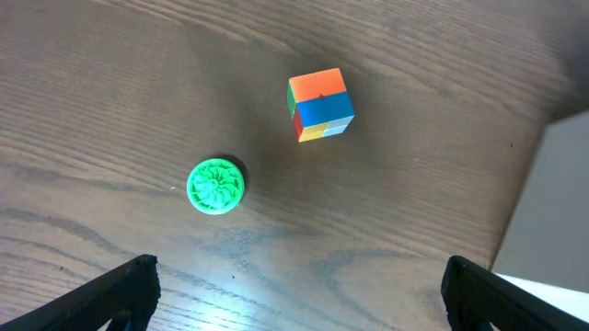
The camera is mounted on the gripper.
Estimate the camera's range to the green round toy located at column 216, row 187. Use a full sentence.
The camera is separated from the green round toy located at column 216, row 187 by 10.7 inches.
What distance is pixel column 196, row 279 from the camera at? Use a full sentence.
Measured from the camera, pixel column 196, row 279 is 10.9 inches away.
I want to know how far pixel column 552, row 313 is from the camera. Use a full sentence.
The distance from the camera to pixel column 552, row 313 comes out to 2.4 inches.
